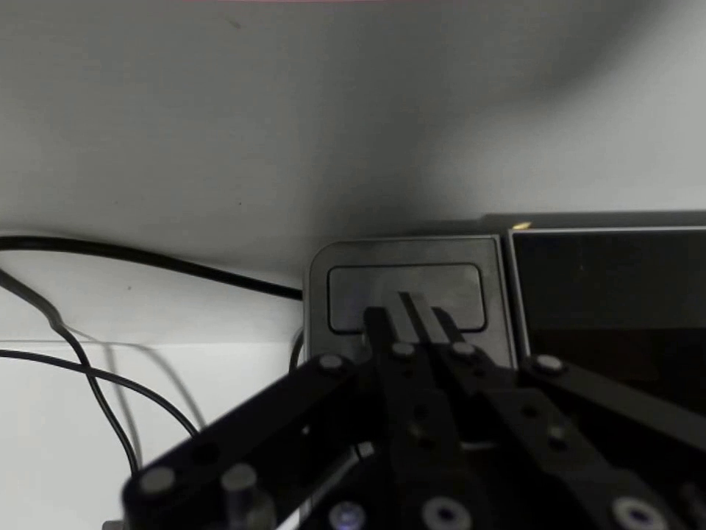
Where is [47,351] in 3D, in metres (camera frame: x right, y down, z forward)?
(-0.295, 0.084, 0.460)

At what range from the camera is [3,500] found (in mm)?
438

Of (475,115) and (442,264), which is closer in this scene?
(475,115)

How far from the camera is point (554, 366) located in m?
0.12

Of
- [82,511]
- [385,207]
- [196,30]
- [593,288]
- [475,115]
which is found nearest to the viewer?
[196,30]

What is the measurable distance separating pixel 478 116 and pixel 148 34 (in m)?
0.10

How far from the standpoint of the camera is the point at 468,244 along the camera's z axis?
0.21 metres

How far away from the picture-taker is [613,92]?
0.15 m

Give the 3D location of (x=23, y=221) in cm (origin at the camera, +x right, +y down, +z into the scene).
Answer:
(-14.4, -1.9, 20.7)

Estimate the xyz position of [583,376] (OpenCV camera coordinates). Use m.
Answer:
(0.052, 0.026, 0.121)

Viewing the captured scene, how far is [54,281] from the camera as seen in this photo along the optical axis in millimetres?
288

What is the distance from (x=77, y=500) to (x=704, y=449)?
0.50 m

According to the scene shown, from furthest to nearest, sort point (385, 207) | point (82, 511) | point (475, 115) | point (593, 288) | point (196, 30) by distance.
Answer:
point (82, 511) > point (385, 207) > point (593, 288) > point (475, 115) > point (196, 30)

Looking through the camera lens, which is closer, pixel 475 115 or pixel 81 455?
pixel 475 115

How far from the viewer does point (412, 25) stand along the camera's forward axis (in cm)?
12.2

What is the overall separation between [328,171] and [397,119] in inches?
1.43

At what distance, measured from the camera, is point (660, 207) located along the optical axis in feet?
0.74

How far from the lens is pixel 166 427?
1.523ft

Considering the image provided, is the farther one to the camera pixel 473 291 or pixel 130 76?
pixel 473 291

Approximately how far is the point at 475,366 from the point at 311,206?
0.352 feet

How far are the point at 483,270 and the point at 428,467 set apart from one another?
13.5 centimetres

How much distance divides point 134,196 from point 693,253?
0.688ft

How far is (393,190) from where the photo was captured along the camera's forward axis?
0.20 m
